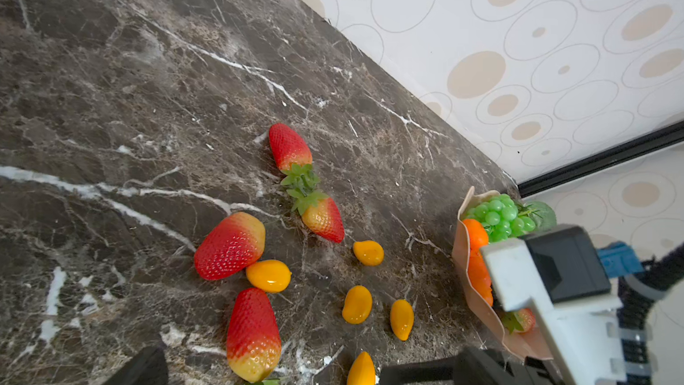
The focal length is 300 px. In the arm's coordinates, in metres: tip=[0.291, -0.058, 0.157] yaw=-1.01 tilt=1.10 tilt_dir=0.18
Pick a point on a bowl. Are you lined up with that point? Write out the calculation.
Bowl: pixel (462, 251)
Where the gripper would land if it went straight down: (174, 371)
Gap right in the image: about 0.323 m
Gap up in the image: about 0.128 m
Image right, in the arm's axes = (cos(yaw), sin(yaw)) = (cos(-1.01), sin(-1.01)) = (0.532, -0.847)
Image up, in the arm's axes = (-sin(yaw), cos(yaw)) = (0.847, 0.532)
Move = gap right * image right + gap up * image up = 0.323 * (0.532, -0.847) + 0.128 * (0.847, 0.532) = (0.280, -0.205) m
New position = tip + move = (0.291, -0.058) + (0.280, -0.205) = (0.571, -0.263) m
Length of the move = sqrt(0.280^2 + (-0.205)^2) = 0.347 m
Lined up (within 0.02 m)? 0.347 >= 0.02, so no
